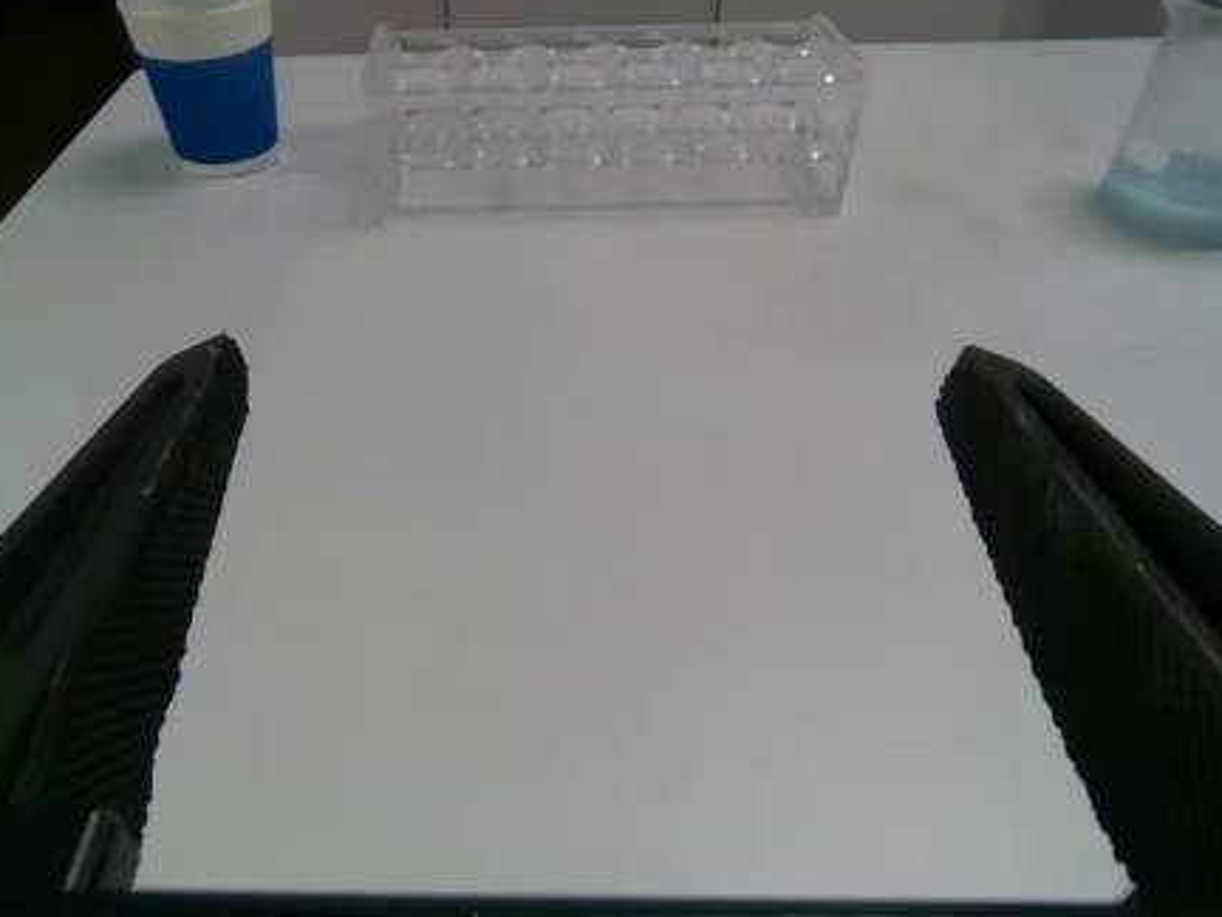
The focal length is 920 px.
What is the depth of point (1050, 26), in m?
1.23
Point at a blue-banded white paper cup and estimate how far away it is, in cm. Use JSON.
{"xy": [205, 49], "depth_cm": 45.8}
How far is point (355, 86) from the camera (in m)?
0.60
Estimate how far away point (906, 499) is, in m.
0.31
